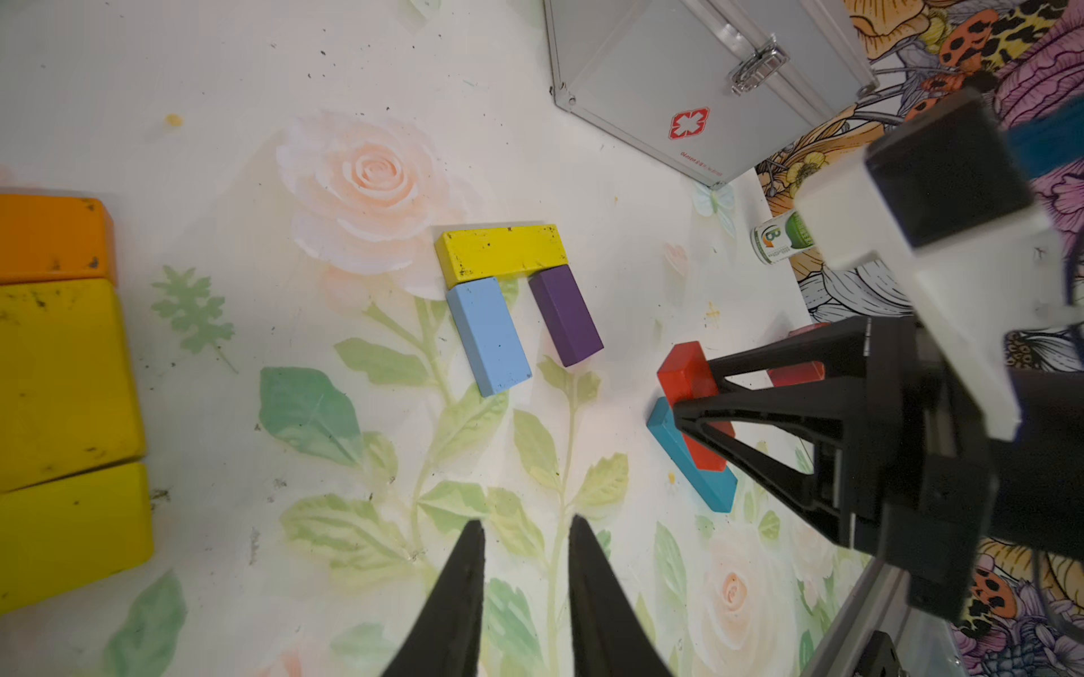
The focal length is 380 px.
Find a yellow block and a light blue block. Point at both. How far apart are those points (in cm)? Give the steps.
Yellow block: at (84, 509), depth ≈ 11.5 cm
Light blue block: at (476, 302), depth ≈ 21.7 cm
Difference across the image ≈ 12.3 cm
Depth difference = 21.7 - 11.5 = 10.2 cm
Straight-line distance = √(difference across the image² + depth difference²) = √(12.3² + 10.2²) = 16.0 cm
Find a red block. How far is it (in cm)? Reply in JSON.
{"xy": [686, 382], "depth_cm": 20.4}
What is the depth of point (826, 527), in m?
0.165
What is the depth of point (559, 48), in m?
0.339
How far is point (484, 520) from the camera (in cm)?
19.8
